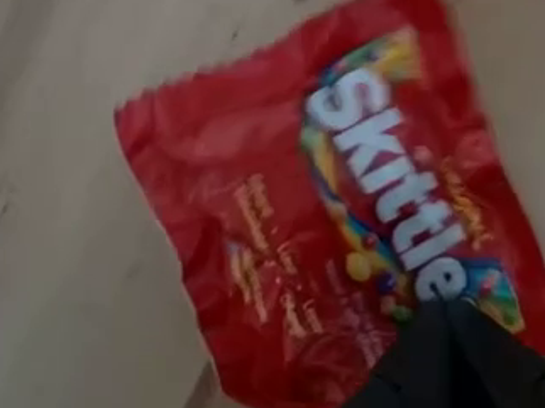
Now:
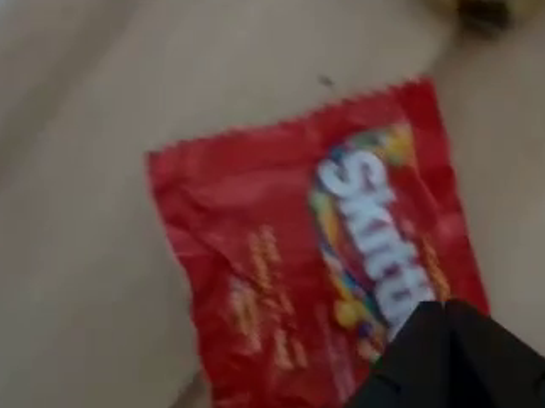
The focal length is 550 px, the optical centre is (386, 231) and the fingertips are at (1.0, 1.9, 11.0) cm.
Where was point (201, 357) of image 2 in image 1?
[203, 336]
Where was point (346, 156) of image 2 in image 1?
[337, 80]
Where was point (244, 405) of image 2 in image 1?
[259, 382]
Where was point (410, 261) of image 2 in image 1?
[428, 195]
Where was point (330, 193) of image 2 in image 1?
[325, 127]
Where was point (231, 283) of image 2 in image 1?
[225, 247]
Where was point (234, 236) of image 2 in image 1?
[221, 192]
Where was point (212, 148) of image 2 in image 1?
[179, 94]
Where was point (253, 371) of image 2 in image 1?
[263, 344]
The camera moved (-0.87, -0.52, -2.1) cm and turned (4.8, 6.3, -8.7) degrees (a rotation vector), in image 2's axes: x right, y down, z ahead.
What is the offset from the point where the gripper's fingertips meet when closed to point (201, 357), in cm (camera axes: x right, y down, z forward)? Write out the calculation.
Match in image 1: (203, 336)
Lens distortion: small
Without the rotation = (203, 336) rotated by (-4.8, -6.3, 8.7) degrees = (110, 355)
Parallax in x = 110 - 201 = -91 px
Pixels from centre = 110 - 386 = -276 px
Depth = (focal length × move right - pixels from centre × move ahead) / parallax = (550 × (-0.87) - (-276) × (-2.1)) / (-91) = (-478.5 - 579.6) / (-91) = -1058.1 / (-91) = 11.6 cm
Right of the camera = (x - centre x) × depth / focal length = (201 - 386) × 11.6 / 550 = -3.9 cm
Down from the camera = (y - centre y) × depth / focal length = (357 - 231) × 11.6 / 550 = 2.7 cm
Offset = (right, down, depth) - fingertips = (-3.9, 2.7, 11.6) - (1.0, 1.9, 11.0) = (-4.9, 0.8, 0.6) cm
Would the fingertips close on that exact spot? maybe
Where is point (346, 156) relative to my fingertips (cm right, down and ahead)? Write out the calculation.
Match in image 1: (337, 80)
Lens distortion: small
Without the rotation = (337, 80) rotated by (-4.8, -6.3, 8.7) degrees = (297, 117)
Parallax in x = 297 - 346 = -49 px
Pixels from centre = 297 - 386 = -89 px
Depth = (focal length × move right - pixels from centre × move ahead) / parallax = (550 × (-0.87) - (-89) × (-2.1)) / (-49) = (-478.5 - 186.9) / (-49) = -665.4 / (-49) = 13.6 cm
Right of the camera = (x - centre x) × depth / focal length = (346 - 386) × 13.6 / 550 = -1.0 cm
Down from the camera = (y - centre y) × depth / focal length = (156 - 231) × 13.6 / 550 = -1.9 cm
Offset = (right, down, depth) - fingertips = (-1.0, -1.9, 13.6) - (1.0, 1.9, 11.0) = (-2.0, -3.8, 2.6) cm
Would the fingertips close on that exact spot? no
